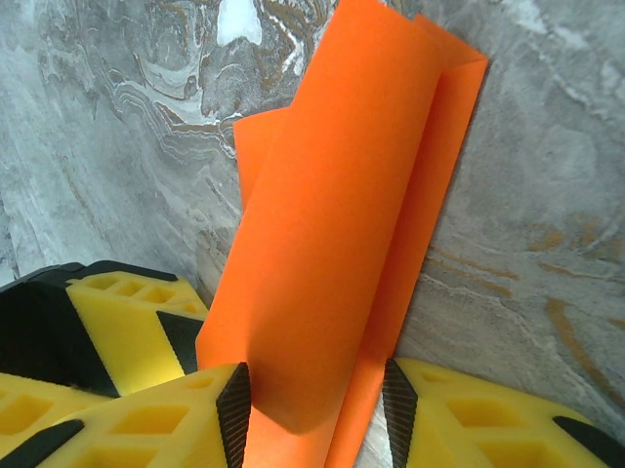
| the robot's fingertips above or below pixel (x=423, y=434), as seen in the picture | above |
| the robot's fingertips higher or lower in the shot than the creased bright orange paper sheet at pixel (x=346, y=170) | lower |
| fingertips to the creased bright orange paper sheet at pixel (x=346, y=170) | 0 centimetres to the right; 5 centimetres up; 0 centimetres back |
